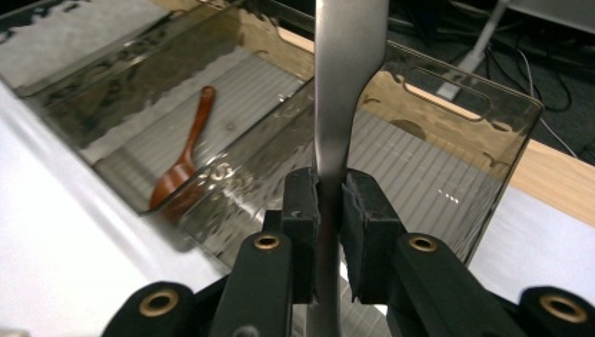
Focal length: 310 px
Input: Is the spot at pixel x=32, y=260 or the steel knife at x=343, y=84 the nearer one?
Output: the steel knife at x=343, y=84
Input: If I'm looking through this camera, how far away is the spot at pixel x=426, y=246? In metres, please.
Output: 0.071 m
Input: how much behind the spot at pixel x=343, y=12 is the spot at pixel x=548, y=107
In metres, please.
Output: 1.214 m
